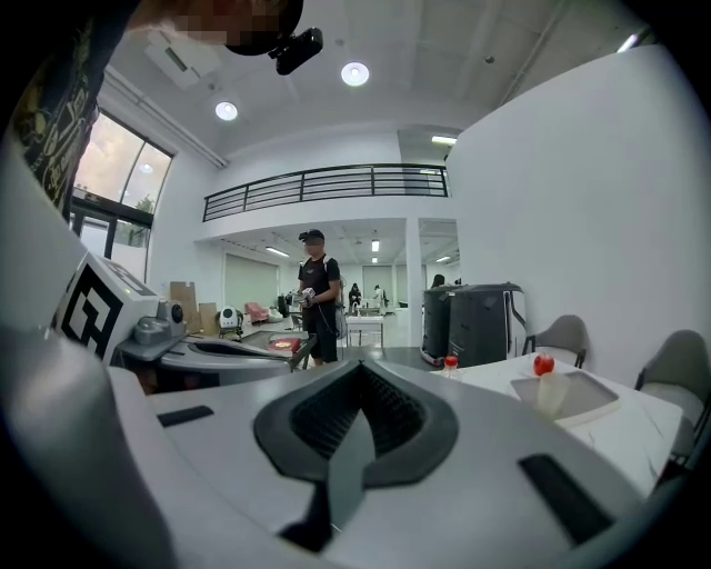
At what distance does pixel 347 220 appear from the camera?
9.921 feet

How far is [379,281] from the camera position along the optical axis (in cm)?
624.7

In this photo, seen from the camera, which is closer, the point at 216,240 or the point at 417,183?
the point at 417,183

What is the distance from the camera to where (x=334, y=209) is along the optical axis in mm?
2992

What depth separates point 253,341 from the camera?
1.193m

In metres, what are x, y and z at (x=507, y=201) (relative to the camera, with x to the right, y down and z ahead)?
(1.711, -0.924, 1.464)

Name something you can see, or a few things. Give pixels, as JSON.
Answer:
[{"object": "tray", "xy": [583, 398]}]

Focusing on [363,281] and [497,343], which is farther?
[363,281]

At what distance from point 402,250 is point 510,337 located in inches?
198.48

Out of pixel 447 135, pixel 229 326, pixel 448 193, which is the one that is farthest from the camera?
pixel 447 135

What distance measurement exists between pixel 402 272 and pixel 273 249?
456.3cm

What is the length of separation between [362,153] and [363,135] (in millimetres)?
617

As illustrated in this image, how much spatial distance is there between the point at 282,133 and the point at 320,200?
7.970ft

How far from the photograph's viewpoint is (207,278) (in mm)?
3763

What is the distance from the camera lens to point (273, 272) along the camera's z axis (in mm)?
7160

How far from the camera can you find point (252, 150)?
342.1 cm

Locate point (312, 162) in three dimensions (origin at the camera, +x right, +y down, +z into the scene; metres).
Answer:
(-1.080, -2.709, 3.298)

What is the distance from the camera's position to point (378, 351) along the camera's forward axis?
275.5cm
